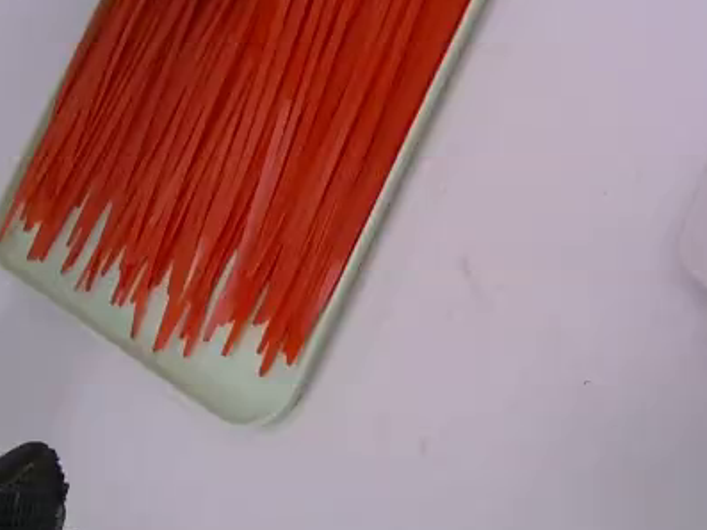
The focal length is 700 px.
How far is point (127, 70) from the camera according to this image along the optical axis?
0.448 meters

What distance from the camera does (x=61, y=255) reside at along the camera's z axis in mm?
450

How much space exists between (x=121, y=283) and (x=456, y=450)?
0.723 feet

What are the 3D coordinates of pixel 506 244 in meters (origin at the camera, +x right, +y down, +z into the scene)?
(0.071, -0.010, 0.322)

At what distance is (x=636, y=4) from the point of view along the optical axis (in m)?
0.314

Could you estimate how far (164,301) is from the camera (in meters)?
0.406

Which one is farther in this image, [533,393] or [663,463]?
[533,393]

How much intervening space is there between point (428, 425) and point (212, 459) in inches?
4.75

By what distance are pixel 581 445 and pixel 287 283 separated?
16.1 cm

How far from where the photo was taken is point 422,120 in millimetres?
347

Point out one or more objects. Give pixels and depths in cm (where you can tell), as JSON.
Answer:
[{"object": "ties", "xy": [284, 89]}, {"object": "tray", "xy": [239, 393], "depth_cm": 37.1}]

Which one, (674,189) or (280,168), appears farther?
(280,168)

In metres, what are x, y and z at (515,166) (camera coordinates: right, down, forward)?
(0.077, -0.047, 0.327)

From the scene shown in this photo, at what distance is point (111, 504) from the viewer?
15.61 inches

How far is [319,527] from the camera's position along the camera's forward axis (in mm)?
339

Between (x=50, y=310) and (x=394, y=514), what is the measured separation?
0.254m

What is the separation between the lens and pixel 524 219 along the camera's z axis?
1.051 feet

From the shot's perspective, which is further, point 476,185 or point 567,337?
point 476,185
